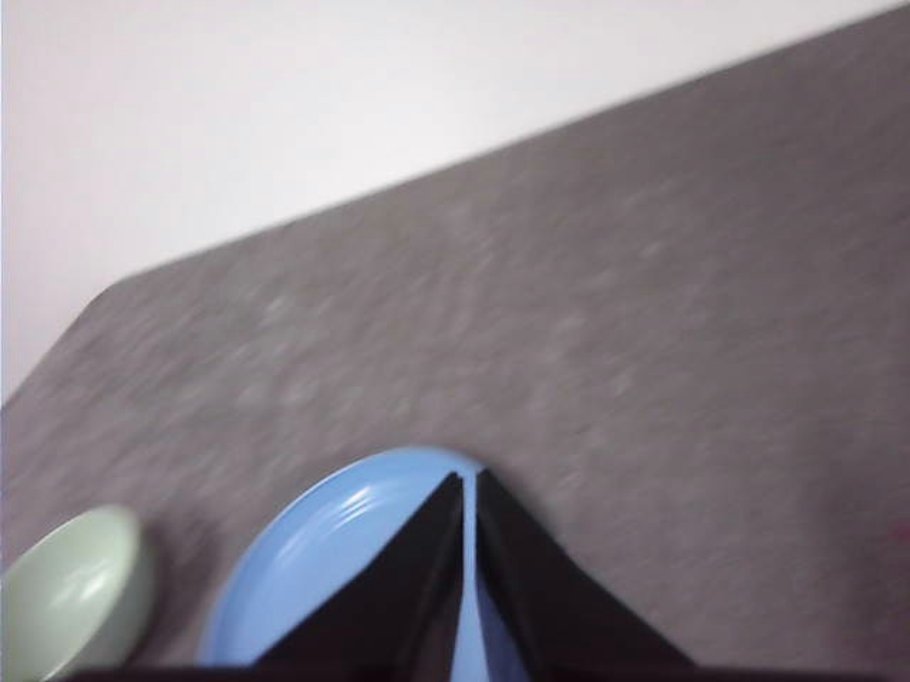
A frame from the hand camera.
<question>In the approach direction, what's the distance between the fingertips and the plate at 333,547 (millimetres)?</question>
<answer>226 millimetres ahead.</answer>
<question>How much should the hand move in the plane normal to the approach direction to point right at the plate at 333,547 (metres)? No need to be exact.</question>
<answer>To center the plate at 333,547 on the tool axis, the gripper moves 0.08 metres to the left and 0.20 metres down.</answer>
